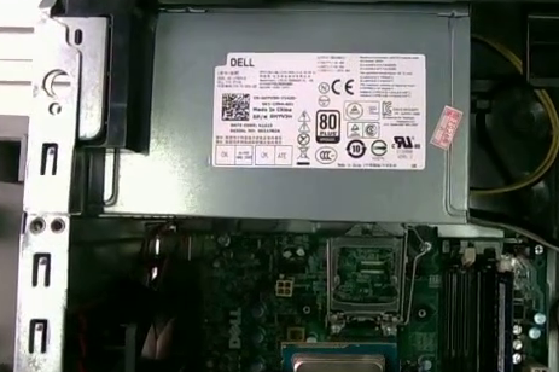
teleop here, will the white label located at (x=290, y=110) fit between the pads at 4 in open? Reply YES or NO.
YES
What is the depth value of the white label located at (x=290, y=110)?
6.9 in
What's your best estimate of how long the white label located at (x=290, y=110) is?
3.1 in
